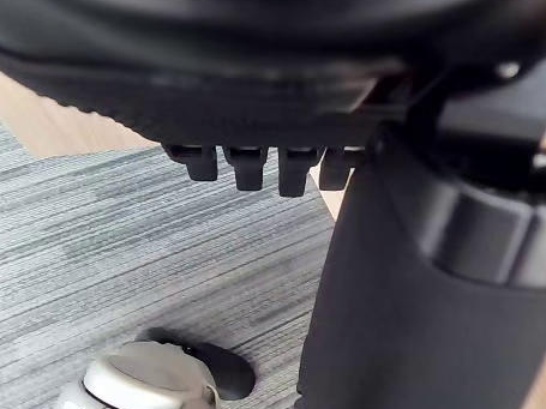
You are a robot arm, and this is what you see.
Looking at this photo, is the point at (37, 179) or the point at (294, 127) farther from where the picture was taken? Answer: the point at (37, 179)
Give me the range from the camera to the point at (363, 26). Answer in centimeters. Answer: 4.4 cm
How far is the point at (169, 290) from where the picture was taken in centimeters? Answer: 56.4 cm
farther from camera: the point at (144, 260) or the point at (405, 401)? Answer: the point at (144, 260)
